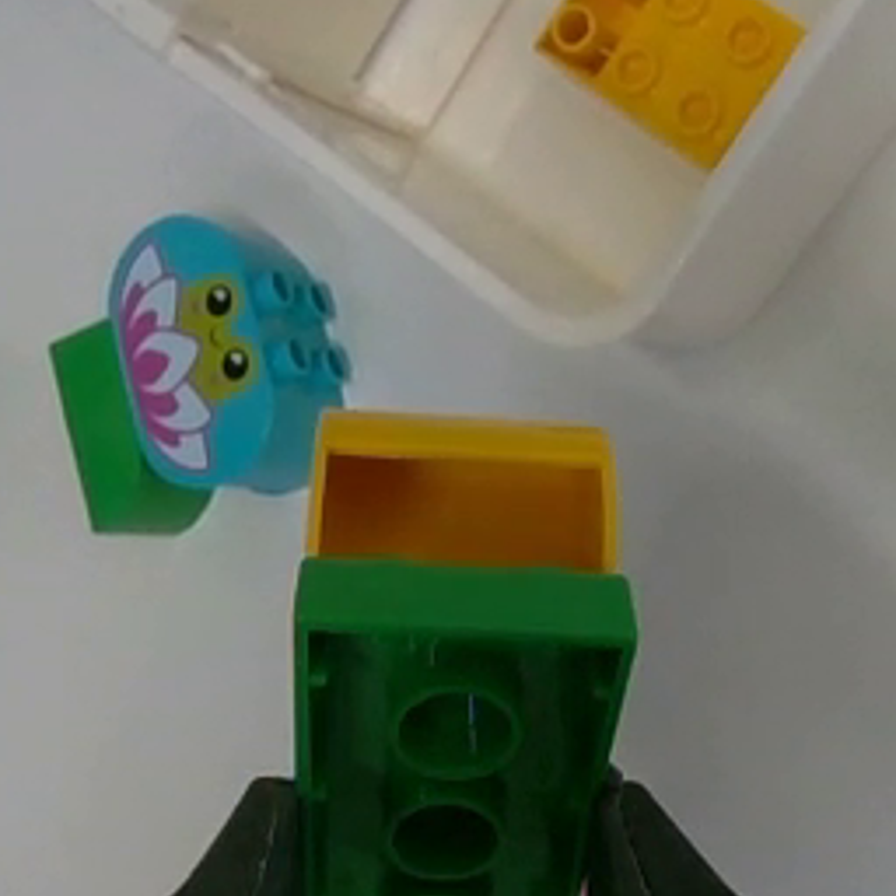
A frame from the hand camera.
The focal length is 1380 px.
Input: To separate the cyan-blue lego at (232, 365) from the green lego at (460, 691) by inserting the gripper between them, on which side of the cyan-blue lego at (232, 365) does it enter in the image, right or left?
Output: Right.
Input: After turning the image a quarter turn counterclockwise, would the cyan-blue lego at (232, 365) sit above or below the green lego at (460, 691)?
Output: Below.
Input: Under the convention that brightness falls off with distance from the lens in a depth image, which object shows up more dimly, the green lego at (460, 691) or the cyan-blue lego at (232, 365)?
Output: The cyan-blue lego.
